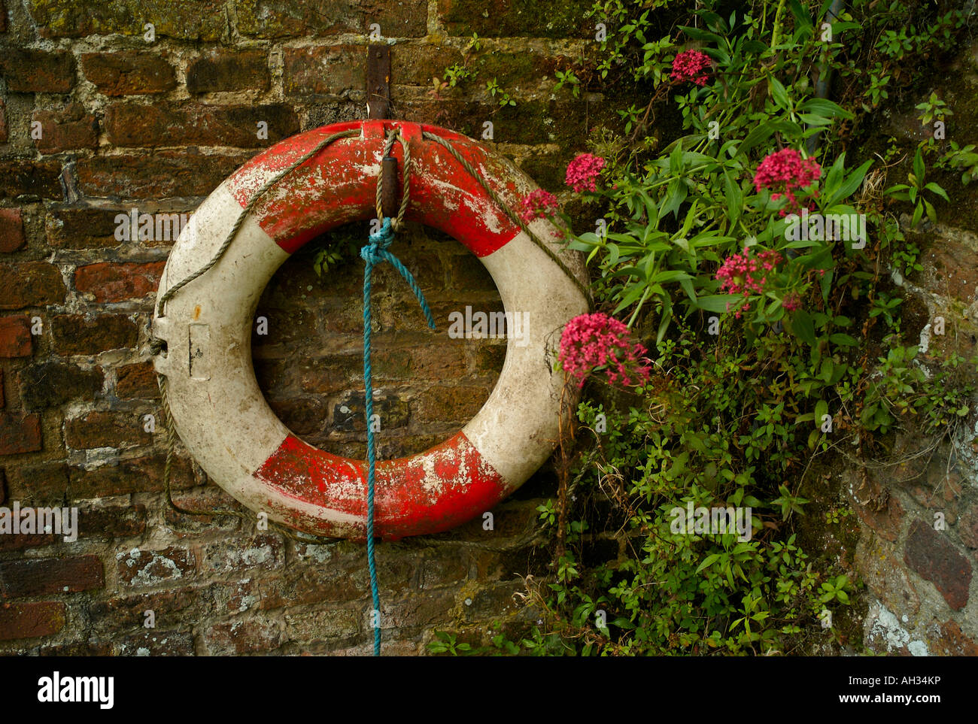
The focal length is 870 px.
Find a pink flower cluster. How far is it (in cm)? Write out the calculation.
Pixel: (602, 351)
Edges: (561, 334), (649, 371)
Span in pixels = sqrt((649 - 561)^2 + (371 - 334)^2) = 95 px
Physical span ≈ 12.2 cm
Distance from the camera = focal length * physical span / span in pixels = 870 * 12.2 / 95 = 111.7 cm
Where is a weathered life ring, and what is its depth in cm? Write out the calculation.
Pixel: (250, 267)
Edges: (162, 372), (584, 281)
Span in pixels = sqrt((584 - 162)^2 + (372 - 281)^2) = 432 px
Physical span ≈ 63.1 cm
Distance from the camera = focal length * physical span / span in pixels = 870 * 63.1 / 432 = 127.1 cm
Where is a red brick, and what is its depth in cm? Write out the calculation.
Pixel: (198, 124)
Edges: (106, 124), (297, 124)
Span in pixels = 297 - 106 = 191 px
Physical span ≈ 28.5 cm
Distance from the camera = focal length * physical span / span in pixels = 870 * 28.5 / 191 = 129.8 cm
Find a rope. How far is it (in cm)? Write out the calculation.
Pixel: (380, 257)
Edges: (375, 652), (395, 128)
Span in pixels = sqrt((395 - 375)^2 + (652 - 128)^2) = 524 px
Physical span ≈ 73.2 cm
Distance from the camera = focal length * physical span / span in pixels = 870 * 73.2 / 524 = 121.5 cm
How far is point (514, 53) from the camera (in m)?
1.33
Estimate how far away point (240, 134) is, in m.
1.30
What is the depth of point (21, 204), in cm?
127.4
